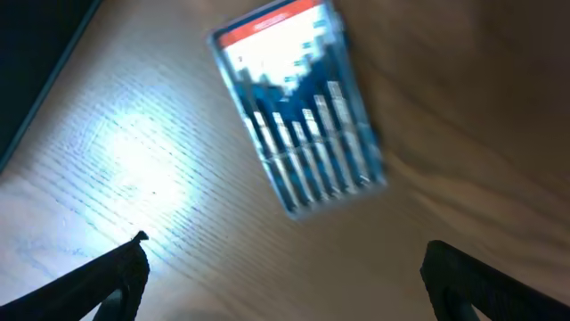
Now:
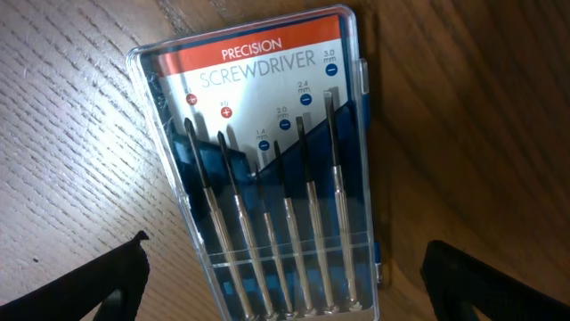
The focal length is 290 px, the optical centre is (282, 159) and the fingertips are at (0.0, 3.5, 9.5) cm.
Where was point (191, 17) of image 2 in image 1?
[234, 10]
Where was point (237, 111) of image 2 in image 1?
[267, 61]
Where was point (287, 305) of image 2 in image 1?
[320, 189]
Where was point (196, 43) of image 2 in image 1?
[239, 23]
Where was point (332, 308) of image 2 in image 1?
[352, 188]
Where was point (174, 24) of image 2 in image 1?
[224, 17]
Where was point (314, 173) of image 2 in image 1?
[322, 89]
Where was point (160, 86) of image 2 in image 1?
[223, 54]
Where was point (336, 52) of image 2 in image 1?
[318, 13]
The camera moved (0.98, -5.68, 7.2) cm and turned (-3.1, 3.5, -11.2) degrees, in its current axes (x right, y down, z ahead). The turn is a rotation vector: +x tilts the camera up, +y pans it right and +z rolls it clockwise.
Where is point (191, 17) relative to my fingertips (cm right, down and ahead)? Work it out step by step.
Same point in image 1: (234, 10)
Lens distortion: small
With the camera's turn undone = (234, 10) rotated by (3.1, -3.5, 11.2) degrees = (247, -20)
Parallax in x = 247 - 191 = 56 px
Pixels from centre = 247 - 282 = -35 px
Depth = (focal length * move right - pixels from centre * move ahead) / parallax = (290 * 0.98 - (-35) * 7.2) / 56 = (284.2 - (-252)) / 56 = 536.2 / 56 = 9.6 cm
Right of the camera = (x - centre x) * depth / focal length = (191 - 282) * 9.6 / 290 = -3.0 cm
Down from the camera = (y - centre y) * depth / focal length = (17 - 159) * 9.6 / 290 = -4.7 cm
Offset = (right, down, depth) - fingertips = (-3.0, -4.7, 9.6) - (0.0, 3.5, 9.5) = (-3.0, -8.2, 0.1) cm
If I closed now, would that point be between the fingertips? no
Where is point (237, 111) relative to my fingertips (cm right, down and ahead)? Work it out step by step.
Same point in image 1: (267, 61)
Lens distortion: small
With the camera's turn undone = (267, 61) rotated by (3.1, -3.5, 11.2) degrees = (270, 40)
Parallax in y = 40 - 111 = -71 px
Pixels from centre = 40 - 159 = -119 px
Depth = (focal length * move down - pixels from centre * move ahead) / parallax = (290 * (-5.68) - (-119) * 7.2) / (-71) = (-1647.2 - (-856.8)) / (-71) = -790.4 / (-71) = 11.1 cm
Right of the camera = (x - centre x) * depth / focal length = (237 - 282) * 11.1 / 290 = -1.7 cm
Down from the camera = (y - centre y) * depth / focal length = (111 - 159) * 11.1 / 290 = -1.8 cm
Offset = (right, down, depth) - fingertips = (-1.7, -1.8, 11.1) - (0.0, 3.5, 9.5) = (-1.7, -5.3, 1.6) cm
If I closed now, would that point be between the fingertips? no
